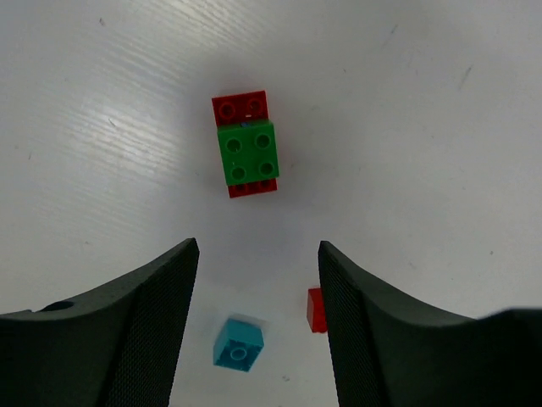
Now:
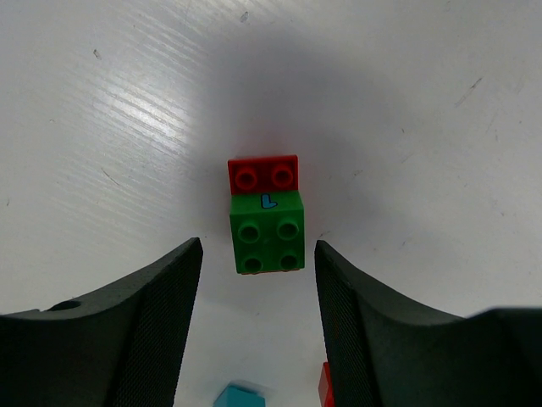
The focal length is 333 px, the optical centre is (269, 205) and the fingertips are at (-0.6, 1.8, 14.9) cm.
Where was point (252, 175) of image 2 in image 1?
[232, 107]
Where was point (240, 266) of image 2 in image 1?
[229, 176]
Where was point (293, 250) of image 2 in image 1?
[269, 158]
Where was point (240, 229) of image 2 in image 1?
[226, 142]
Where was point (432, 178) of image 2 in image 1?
[372, 108]
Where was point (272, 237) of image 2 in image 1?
[251, 147]
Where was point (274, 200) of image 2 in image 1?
[250, 123]
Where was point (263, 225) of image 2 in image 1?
[243, 138]
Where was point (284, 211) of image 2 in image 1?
[259, 127]
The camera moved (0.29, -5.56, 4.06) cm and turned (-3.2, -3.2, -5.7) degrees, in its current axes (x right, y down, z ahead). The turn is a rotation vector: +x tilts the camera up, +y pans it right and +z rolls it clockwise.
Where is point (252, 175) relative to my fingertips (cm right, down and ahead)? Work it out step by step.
In image 1: (232, 107)
Lens distortion: small
Without the rotation = (232, 107) rotated by (3.2, 3.2, 5.7) degrees = (261, 85)
Disparity in y = 85 - 175 = -90 px
Pixels from centre = 85 - 205 = -120 px
Depth = (focal length · move down - pixels from centre · move ahead) / disparity = (333 · (-5.56) - (-120) · 4.06) / (-90) = (-1851.48 - (-487.2)) / (-90) = -1364.28 / (-90) = 15.2 cm
Right of the camera = (x - centre x) · depth / focal length = (252 - 269) · 15.2 / 333 = -0.8 cm
Down from the camera = (y - centre y) · depth / focal length = (175 - 205) · 15.2 / 333 = -1.4 cm
From the fingertips = (right, down, depth) - fingertips = (-0.8, -1.4, 15.2) - (-0.6, 1.8, 14.9) = (-0.2, -3.2, 0.3) cm
If I closed now, would that point be between the fingertips? no
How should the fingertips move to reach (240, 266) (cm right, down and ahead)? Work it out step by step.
In image 1: (229, 176)
Lens distortion: small
Without the rotation = (229, 176) rotated by (3.2, 3.2, 5.7) degrees = (252, 154)
Disparity in y = 154 - 266 = -112 px
Pixels from centre = 154 - 205 = -51 px
Depth = (focal length · move down - pixels from centre · move ahead) / disparity = (333 · (-5.56) - (-51) · 4.06) / (-112) = (-1851.48 - (-207.06)) / (-112) = -1644.42 / (-112) = 14.7 cm
Right of the camera = (x - centre x) · depth / focal length = (240 - 269) · 14.7 / 333 = -1.3 cm
Down from the camera = (y - centre y) · depth / focal length = (266 - 205) · 14.7 / 333 = 2.7 cm
From the fingertips = (right, down, depth) - fingertips = (-1.3, 2.7, 14.7) - (-0.6, 1.8, 14.9) = (-0.7, 0.9, -0.2) cm
If I closed now, would that point be between the fingertips? yes
